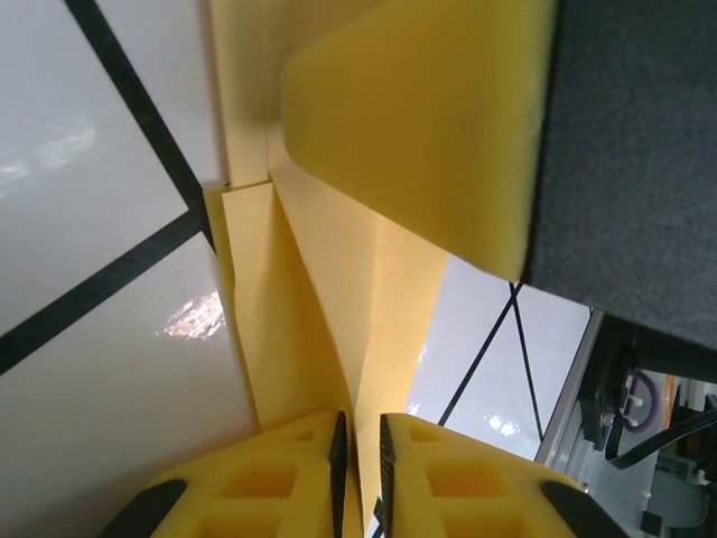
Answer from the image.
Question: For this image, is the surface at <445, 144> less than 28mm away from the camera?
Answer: No.

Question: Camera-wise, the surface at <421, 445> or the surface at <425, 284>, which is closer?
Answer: surface at <421, 445>

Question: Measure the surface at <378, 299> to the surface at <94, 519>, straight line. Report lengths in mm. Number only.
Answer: 70

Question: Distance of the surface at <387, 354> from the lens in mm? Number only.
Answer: 116

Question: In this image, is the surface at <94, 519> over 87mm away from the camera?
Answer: No.

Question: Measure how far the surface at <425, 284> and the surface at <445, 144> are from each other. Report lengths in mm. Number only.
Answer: 81

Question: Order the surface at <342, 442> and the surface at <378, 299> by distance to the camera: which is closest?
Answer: surface at <342, 442>

